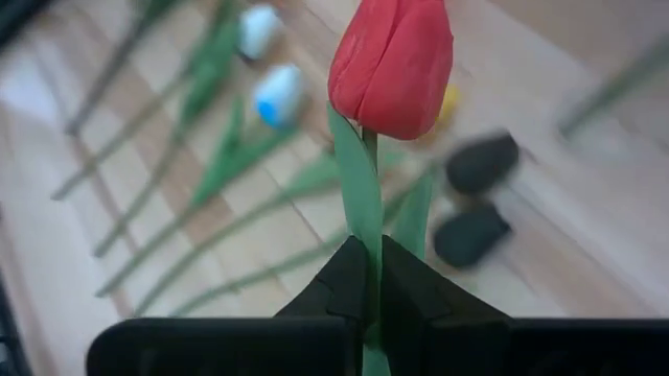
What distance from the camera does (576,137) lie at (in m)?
0.22

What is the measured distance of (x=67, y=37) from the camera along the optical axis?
1.310 feet

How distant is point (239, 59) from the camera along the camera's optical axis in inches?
12.38

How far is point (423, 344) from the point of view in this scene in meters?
0.06

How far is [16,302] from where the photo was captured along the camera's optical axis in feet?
1.05

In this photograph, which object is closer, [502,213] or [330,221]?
[502,213]

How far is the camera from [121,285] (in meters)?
0.29

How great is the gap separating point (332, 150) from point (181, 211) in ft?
0.47

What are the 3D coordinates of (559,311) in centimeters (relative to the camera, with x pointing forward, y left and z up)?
(19.9, -13.3, -7.3)

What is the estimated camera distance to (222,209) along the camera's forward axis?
281 millimetres

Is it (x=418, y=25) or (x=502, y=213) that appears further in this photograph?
(x=502, y=213)

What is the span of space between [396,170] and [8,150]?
43.3cm

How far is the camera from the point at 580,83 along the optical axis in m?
0.23

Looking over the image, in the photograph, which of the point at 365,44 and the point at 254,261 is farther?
the point at 254,261

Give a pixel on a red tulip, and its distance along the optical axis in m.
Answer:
(394, 64), 0.086 m

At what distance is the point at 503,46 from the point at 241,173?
22.6 centimetres

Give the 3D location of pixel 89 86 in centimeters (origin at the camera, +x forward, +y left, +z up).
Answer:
(36.7, 26.9, 11.3)

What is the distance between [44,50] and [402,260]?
0.52 meters
